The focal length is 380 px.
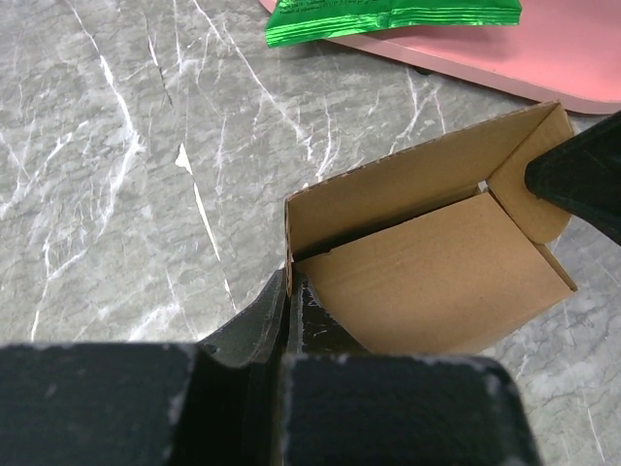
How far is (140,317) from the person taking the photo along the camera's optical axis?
250 millimetres

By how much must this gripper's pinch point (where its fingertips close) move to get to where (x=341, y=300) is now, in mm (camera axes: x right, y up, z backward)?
(19, -9, -9)

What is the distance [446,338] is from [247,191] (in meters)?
0.183

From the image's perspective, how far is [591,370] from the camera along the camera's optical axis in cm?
25.9

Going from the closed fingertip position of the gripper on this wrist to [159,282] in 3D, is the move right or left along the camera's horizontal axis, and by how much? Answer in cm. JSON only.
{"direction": "left", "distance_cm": 9.6}

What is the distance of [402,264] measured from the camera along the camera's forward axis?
0.166 m

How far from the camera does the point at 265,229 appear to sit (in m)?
0.277

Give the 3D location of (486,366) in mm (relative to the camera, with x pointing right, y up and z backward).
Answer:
(16, -12, -33)

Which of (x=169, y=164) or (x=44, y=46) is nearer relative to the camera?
(x=169, y=164)

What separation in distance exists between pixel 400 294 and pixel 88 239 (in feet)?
0.724

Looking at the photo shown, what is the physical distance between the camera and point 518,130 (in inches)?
5.60

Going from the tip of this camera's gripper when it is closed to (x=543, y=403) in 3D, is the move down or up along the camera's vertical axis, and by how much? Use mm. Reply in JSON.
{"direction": "down", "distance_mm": 94}

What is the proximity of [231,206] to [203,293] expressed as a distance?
0.067 metres

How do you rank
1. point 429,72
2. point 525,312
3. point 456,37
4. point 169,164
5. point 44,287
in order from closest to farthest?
point 525,312 < point 44,287 < point 169,164 < point 456,37 < point 429,72

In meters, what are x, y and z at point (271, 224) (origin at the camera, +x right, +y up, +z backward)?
(-0.028, 0.008, -0.278)

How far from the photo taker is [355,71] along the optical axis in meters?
0.332

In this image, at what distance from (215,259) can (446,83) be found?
25.0cm

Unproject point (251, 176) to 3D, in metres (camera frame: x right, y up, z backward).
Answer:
(-0.044, 0.045, -0.290)

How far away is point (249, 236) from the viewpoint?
0.899ft

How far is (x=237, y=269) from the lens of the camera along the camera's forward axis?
265 mm

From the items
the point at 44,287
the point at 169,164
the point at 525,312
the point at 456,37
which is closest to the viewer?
the point at 525,312

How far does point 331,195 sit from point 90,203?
0.222 metres

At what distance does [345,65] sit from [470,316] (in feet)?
0.842

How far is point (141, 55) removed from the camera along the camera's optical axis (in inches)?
12.65

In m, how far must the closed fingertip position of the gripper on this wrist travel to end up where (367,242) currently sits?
0.041

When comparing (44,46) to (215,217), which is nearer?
(215,217)
